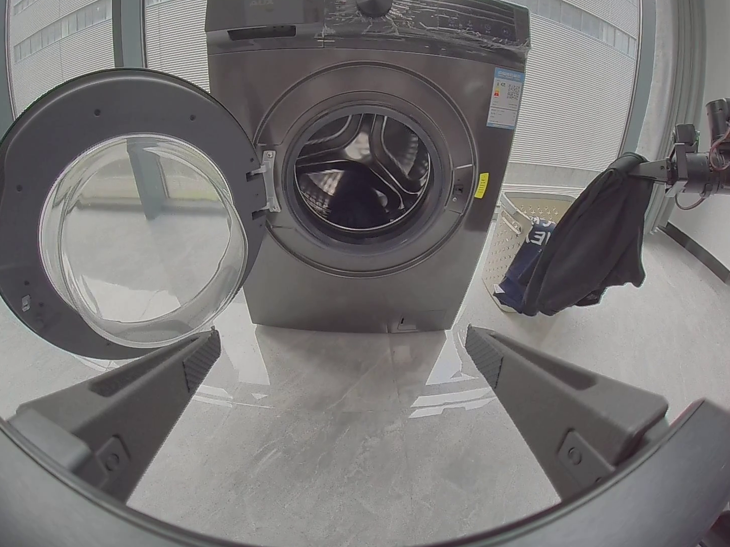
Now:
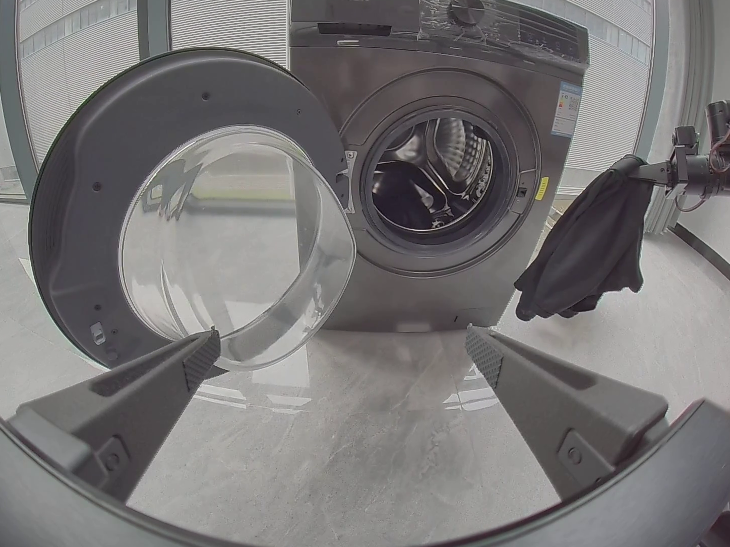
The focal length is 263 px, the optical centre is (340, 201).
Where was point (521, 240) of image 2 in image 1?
[464, 241]
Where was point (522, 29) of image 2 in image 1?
[441, 15]
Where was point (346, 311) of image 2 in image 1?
[293, 309]
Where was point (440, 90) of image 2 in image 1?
[354, 86]
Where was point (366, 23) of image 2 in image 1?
[271, 26]
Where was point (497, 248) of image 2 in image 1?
[437, 248]
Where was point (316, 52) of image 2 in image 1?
[228, 58]
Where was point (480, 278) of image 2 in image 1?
[422, 280]
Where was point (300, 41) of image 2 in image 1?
[215, 48]
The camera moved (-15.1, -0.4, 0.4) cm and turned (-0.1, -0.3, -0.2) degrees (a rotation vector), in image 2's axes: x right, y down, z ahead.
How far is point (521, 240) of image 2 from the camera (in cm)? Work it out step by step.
Same point in image 1: (464, 241)
Lens distortion: too large to triangulate
Depth by eye: about 55.0 cm
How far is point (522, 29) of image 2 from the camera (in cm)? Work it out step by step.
Same point in image 1: (441, 15)
Lens distortion: too large to triangulate
Depth by eye: about 35.6 cm
